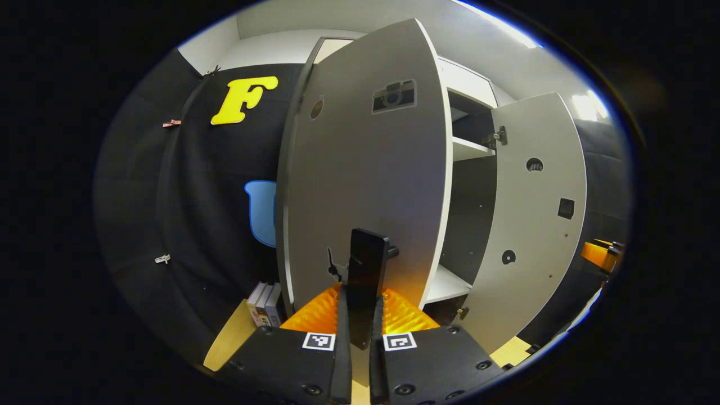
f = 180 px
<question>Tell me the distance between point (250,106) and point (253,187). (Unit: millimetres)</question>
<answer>244 mm</answer>
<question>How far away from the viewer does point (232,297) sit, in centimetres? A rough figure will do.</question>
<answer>38 cm</answer>
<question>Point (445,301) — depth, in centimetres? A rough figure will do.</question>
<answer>31 cm</answer>
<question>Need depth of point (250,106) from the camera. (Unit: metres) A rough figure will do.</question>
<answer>0.33 m</answer>
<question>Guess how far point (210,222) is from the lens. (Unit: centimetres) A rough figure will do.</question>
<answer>34 cm</answer>
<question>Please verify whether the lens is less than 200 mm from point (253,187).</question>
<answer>nope</answer>
